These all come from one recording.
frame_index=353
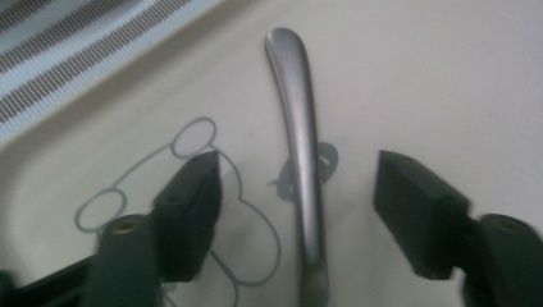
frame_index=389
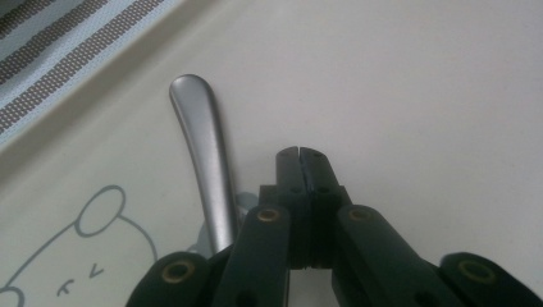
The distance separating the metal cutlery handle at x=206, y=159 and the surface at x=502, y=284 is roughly 98 mm.
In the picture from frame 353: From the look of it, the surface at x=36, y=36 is 134 mm from the camera.
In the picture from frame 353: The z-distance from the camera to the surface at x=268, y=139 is 123 mm.
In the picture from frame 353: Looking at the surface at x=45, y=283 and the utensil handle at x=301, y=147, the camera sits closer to the surface at x=45, y=283.
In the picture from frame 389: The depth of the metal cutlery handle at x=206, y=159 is 116 mm.
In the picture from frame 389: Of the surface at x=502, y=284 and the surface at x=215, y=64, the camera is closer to the surface at x=502, y=284.
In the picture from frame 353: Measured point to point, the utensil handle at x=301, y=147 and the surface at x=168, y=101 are 63 mm apart.
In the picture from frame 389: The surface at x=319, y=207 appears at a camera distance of 76 mm.
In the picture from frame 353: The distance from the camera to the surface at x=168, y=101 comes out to 125 mm.
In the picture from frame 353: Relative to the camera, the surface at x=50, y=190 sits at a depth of 113 mm.
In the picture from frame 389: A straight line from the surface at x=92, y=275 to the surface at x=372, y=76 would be 144 mm long.
